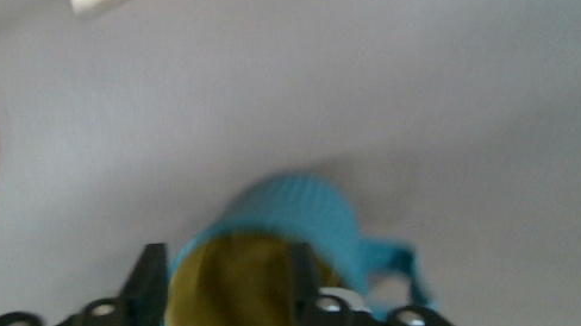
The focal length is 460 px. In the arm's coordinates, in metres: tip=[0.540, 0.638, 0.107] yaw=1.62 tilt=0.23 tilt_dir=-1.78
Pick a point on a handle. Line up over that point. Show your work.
Handle: at (385, 257)
Going straight down, the gripper lands at: (245, 237)
Error right in the image ≈ 0.060 m
Error up in the image ≈ -0.033 m
Image right, in the arm's axes = (cos(yaw), sin(yaw)) = (cos(1.62), sin(1.62)) = (-0.049, 0.999)
Image up, in the arm's axes = (-sin(yaw), cos(yaw)) = (-0.999, -0.049)
Move = error right × image right + error up × image up = 0.060 × (-0.049, 0.999) + (-0.033) × (-0.999, -0.049) = (0.030, 0.062) m
New position = tip + move = (0.540, 0.638) + (0.030, 0.062) = (0.570, 0.700) m
Length of the move = √(0.030² + 0.062²) = 0.069 m
Lined up before moving (within 0.02 m)? 0.069 ≥ 0.02, so no
